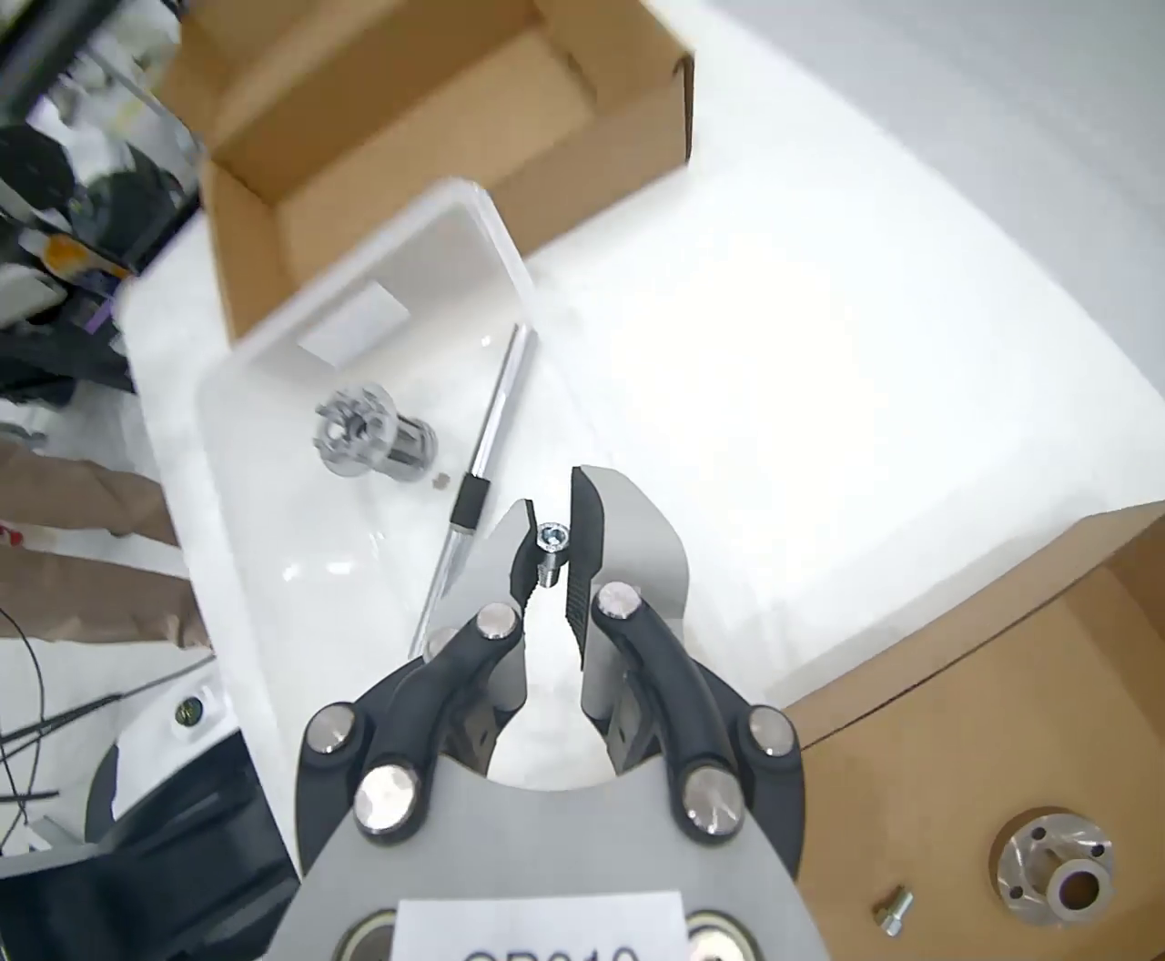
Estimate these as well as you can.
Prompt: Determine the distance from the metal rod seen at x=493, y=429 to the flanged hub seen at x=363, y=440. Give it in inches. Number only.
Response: 3.1

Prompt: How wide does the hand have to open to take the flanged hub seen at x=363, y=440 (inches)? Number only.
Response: 2.0

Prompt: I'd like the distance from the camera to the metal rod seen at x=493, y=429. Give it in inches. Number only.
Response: 11.0

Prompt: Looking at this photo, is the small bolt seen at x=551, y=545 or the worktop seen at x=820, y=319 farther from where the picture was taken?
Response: worktop

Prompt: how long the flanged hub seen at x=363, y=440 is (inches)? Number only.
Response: 2.8

